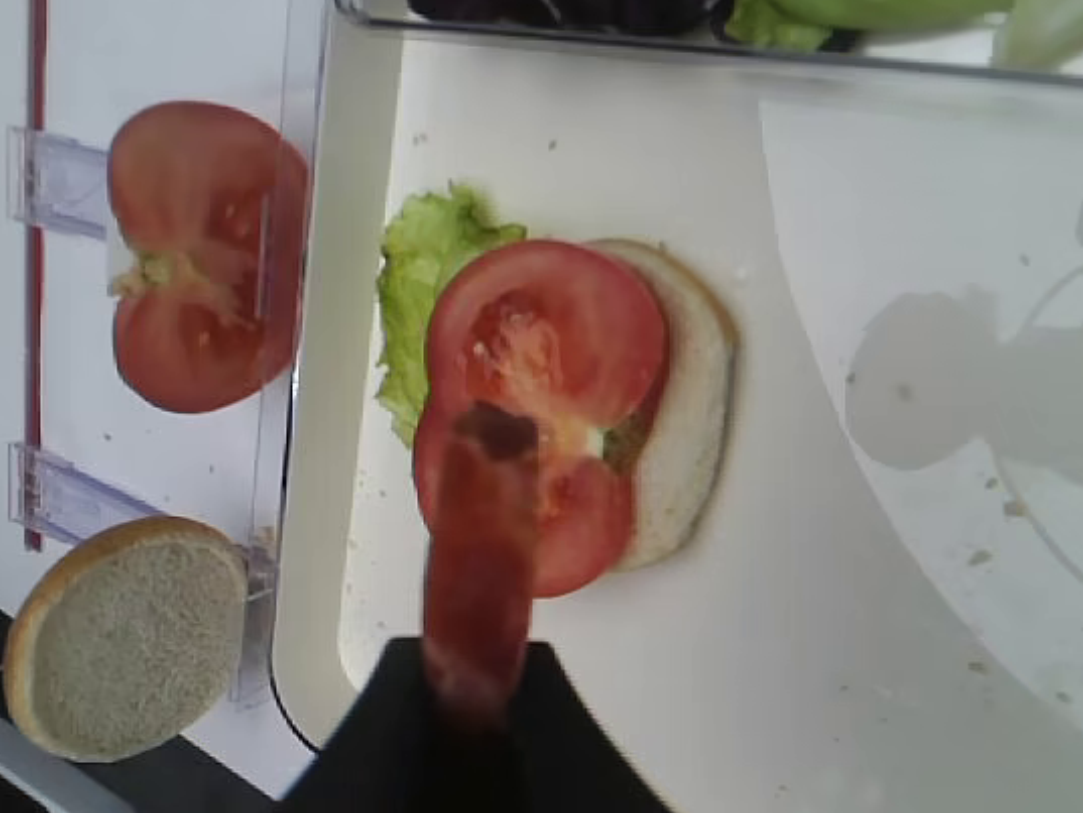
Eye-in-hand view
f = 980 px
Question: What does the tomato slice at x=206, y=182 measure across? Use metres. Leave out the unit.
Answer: 0.047

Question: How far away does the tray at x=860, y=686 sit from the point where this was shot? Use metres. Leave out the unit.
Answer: 0.245

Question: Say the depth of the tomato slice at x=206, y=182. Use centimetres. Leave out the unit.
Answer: 29.3

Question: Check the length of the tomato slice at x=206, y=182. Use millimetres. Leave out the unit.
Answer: 92

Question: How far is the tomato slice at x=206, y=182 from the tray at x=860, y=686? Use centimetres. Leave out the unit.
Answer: 22.8

